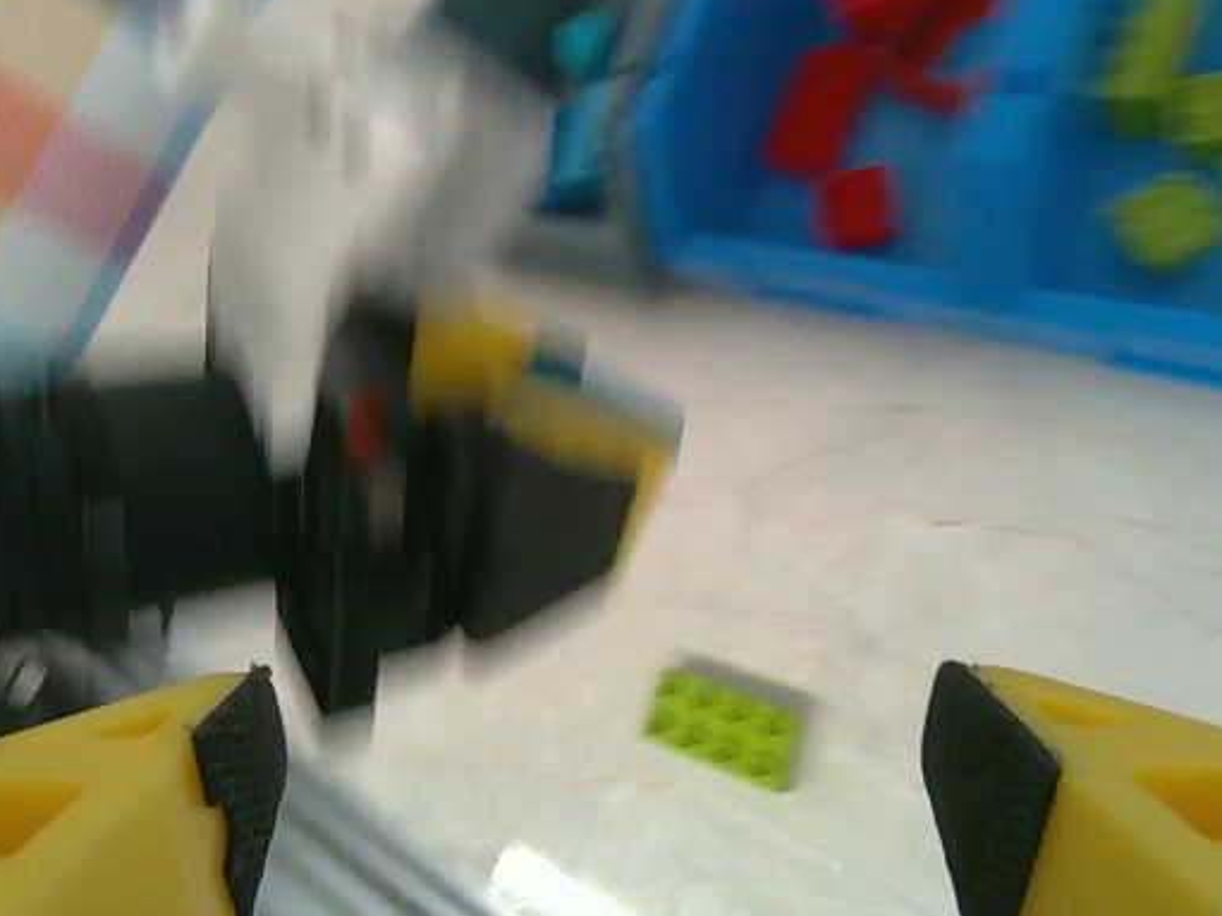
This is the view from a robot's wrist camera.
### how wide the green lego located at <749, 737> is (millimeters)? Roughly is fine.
31 millimeters

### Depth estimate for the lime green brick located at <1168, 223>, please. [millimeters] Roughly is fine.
370 millimeters

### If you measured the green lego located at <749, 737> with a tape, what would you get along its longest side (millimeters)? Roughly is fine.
64 millimeters

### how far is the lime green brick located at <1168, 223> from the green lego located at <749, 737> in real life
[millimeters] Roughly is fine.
266 millimeters

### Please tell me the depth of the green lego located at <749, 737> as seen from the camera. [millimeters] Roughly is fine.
383 millimeters

